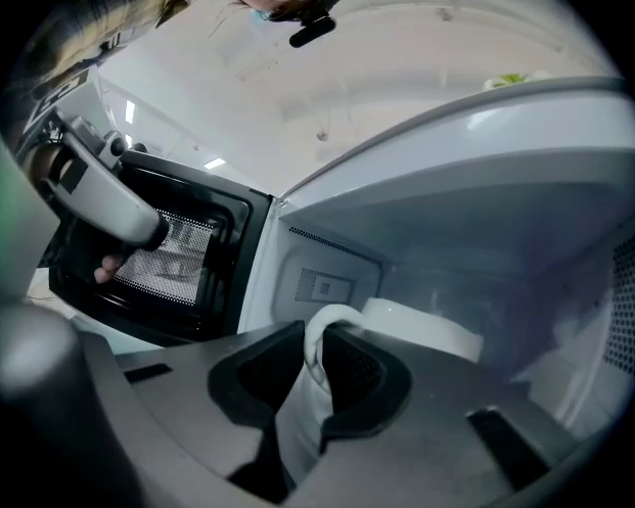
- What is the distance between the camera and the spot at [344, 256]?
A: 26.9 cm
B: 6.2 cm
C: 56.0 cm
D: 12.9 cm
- A: 26.9 cm
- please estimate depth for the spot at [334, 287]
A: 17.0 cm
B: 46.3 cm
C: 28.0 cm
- C: 28.0 cm
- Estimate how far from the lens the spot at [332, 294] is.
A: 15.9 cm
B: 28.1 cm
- B: 28.1 cm
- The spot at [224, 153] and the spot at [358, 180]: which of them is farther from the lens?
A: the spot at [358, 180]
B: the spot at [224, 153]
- B: the spot at [224, 153]
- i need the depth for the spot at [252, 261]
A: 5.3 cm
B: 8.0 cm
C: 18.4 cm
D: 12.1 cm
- C: 18.4 cm
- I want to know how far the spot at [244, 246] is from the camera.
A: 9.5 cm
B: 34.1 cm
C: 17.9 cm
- C: 17.9 cm
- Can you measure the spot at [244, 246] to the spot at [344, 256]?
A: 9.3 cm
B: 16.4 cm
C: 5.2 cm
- B: 16.4 cm
